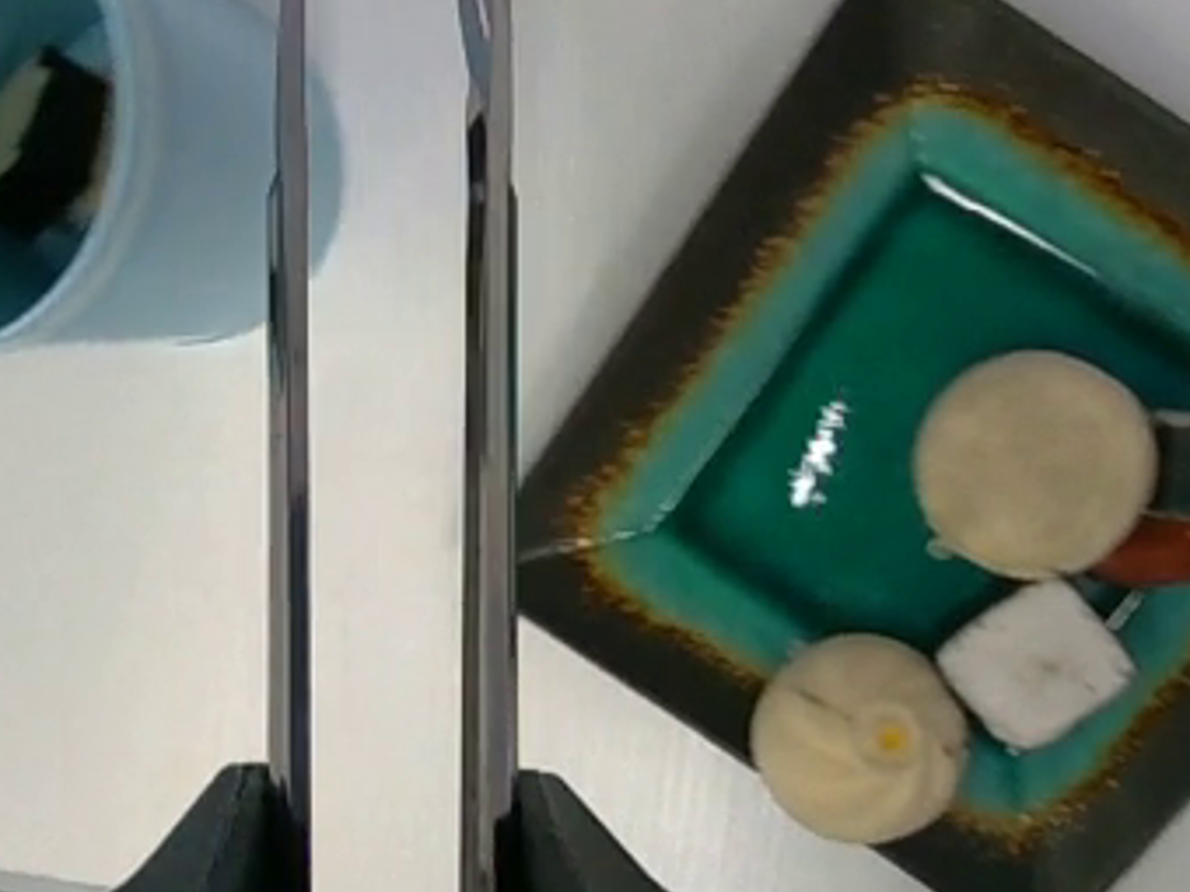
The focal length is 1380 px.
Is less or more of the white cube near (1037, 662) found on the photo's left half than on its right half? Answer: less
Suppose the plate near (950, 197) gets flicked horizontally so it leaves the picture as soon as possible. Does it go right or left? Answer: right
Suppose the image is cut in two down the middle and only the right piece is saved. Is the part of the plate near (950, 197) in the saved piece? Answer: yes
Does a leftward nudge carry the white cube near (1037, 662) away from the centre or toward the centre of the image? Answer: toward the centre
